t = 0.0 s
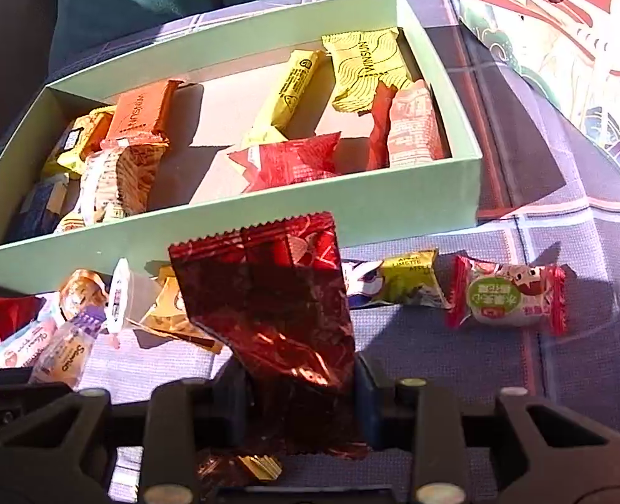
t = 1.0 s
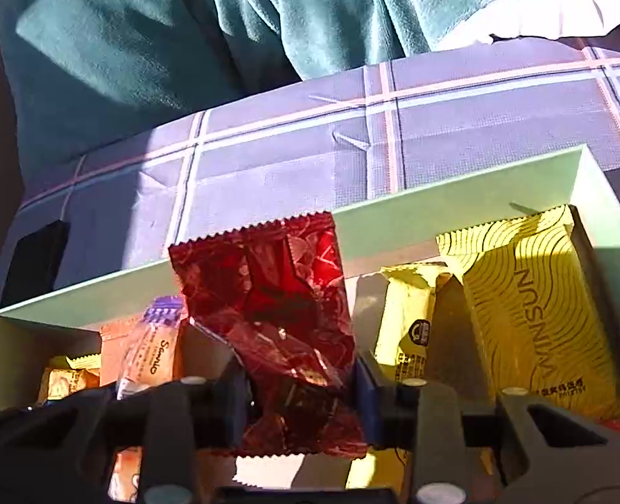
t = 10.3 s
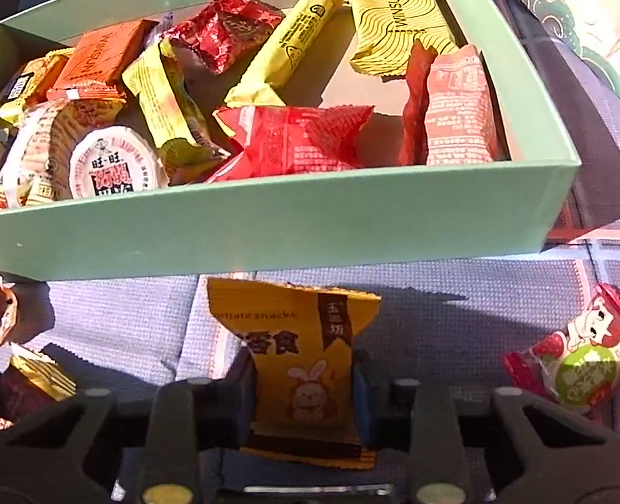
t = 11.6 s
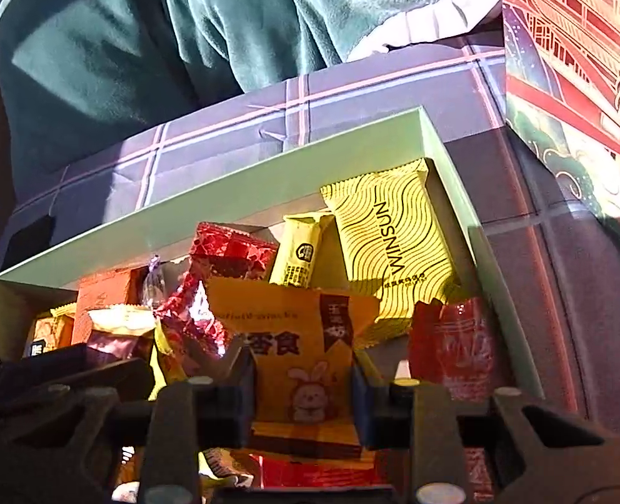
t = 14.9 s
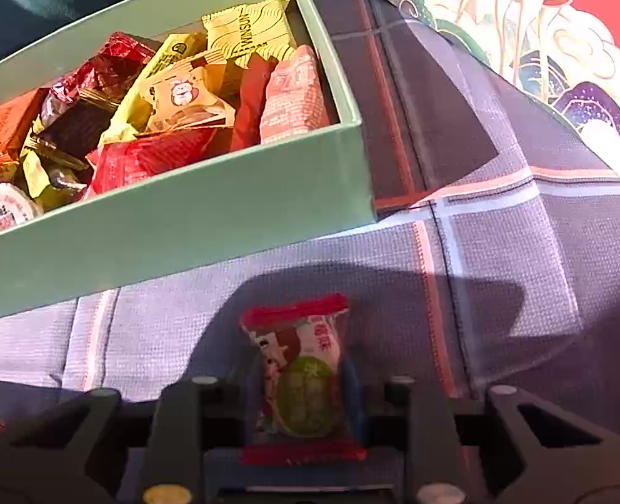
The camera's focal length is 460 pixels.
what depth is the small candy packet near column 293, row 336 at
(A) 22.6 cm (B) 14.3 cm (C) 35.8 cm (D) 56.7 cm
(B)
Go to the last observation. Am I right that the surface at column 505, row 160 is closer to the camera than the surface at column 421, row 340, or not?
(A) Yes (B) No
(B)
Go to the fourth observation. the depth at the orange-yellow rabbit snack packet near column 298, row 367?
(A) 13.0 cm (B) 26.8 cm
(A)
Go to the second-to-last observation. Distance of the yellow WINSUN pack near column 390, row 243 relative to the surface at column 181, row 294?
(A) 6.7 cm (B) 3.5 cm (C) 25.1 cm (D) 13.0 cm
(D)
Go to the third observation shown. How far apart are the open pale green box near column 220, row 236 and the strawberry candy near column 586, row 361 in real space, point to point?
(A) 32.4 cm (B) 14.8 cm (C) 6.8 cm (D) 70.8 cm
(B)
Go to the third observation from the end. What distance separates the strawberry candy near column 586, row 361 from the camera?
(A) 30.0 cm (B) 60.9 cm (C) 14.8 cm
(C)
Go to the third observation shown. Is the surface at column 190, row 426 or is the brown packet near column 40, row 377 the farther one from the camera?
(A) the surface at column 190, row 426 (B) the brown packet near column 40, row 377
(B)
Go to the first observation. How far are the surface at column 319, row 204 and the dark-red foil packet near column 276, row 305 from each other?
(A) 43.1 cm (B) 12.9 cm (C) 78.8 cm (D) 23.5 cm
(B)
